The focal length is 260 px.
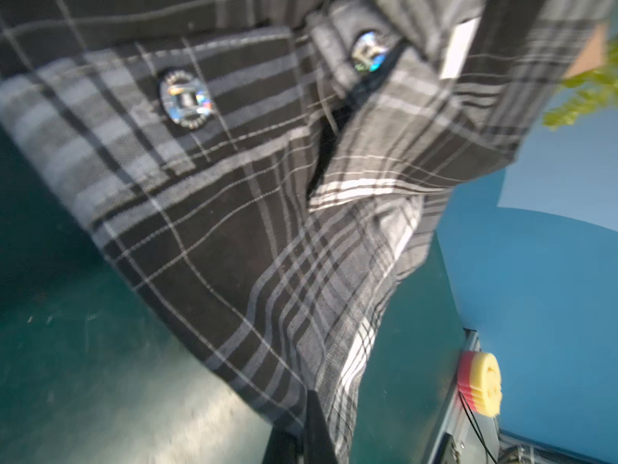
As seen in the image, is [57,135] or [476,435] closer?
[57,135]

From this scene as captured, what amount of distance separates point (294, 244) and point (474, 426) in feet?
1.909

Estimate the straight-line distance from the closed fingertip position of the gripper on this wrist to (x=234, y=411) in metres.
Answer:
0.123

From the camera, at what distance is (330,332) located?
146 millimetres

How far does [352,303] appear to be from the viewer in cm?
16.4

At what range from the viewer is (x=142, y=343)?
147 millimetres

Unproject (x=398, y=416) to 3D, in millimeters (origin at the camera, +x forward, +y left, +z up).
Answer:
(327, -112, -216)

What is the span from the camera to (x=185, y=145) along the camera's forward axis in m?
0.078

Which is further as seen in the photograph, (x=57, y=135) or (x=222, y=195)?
(x=222, y=195)

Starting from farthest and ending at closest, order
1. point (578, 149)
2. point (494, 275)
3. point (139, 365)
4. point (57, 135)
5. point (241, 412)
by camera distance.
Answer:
point (494, 275), point (578, 149), point (241, 412), point (139, 365), point (57, 135)

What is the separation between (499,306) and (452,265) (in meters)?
0.108

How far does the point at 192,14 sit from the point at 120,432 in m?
0.186

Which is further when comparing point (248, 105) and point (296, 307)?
point (296, 307)

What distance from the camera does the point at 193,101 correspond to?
79mm

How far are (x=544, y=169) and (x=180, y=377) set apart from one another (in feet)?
1.491

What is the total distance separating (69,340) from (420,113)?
0.650 feet

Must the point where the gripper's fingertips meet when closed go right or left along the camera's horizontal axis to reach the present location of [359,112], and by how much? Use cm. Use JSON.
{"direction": "right", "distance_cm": 2.5}

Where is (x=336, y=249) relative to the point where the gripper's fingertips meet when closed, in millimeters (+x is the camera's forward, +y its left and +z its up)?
(68, -20, 41)

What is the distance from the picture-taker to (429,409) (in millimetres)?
387

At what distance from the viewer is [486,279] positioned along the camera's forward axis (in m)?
0.462

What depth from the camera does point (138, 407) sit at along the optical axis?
0.143m

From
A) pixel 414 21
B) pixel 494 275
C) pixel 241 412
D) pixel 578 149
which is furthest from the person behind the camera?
pixel 494 275

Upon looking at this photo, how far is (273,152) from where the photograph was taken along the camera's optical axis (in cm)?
10.9

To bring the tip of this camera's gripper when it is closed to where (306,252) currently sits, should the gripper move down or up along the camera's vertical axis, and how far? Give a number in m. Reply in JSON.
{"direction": "up", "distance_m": 0.040}

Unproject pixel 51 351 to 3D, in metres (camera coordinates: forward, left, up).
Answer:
(0.119, 0.125, -0.054)

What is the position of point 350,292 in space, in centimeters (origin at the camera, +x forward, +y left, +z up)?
(16.4, -2.6, -3.6)

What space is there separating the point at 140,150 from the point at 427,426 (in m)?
0.475
